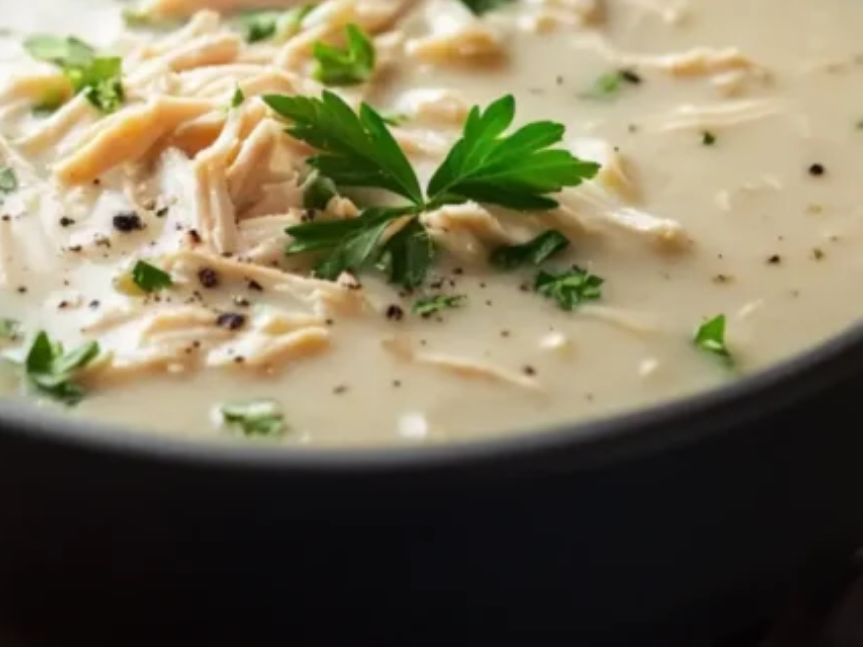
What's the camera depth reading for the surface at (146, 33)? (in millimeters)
Approx. 476 mm

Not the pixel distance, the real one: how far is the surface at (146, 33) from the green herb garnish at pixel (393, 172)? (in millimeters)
Approx. 80 mm

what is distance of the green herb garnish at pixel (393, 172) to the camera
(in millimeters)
Approx. 411 mm

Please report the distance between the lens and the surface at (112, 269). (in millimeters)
Approx. 408 mm

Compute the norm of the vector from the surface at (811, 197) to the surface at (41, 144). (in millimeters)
Approx. 117 mm

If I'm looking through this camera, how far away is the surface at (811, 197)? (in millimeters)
Approx. 434 mm

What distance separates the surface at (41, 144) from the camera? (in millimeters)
Approx. 434 mm

